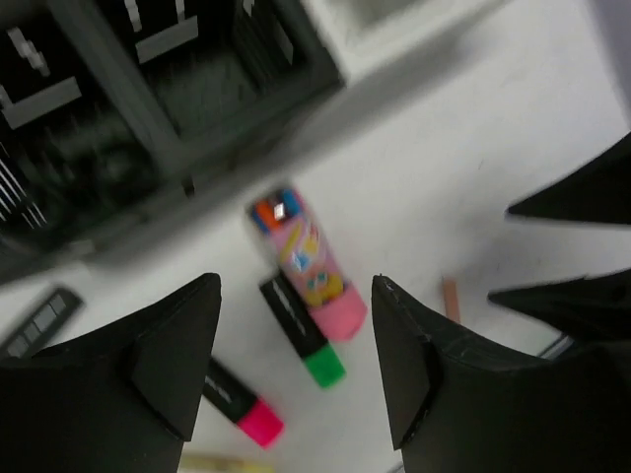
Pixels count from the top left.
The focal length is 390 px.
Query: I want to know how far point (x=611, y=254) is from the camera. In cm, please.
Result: 41.8 centimetres, roughly.
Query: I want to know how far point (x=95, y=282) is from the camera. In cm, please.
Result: 28.6 centimetres, roughly.
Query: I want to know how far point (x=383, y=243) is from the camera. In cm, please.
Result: 34.7 centimetres, roughly.
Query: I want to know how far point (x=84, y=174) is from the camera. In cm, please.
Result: 16.7 centimetres, roughly.
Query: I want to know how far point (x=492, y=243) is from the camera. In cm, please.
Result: 37.7 centimetres, roughly.
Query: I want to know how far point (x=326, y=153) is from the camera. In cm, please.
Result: 33.0 centimetres, roughly.
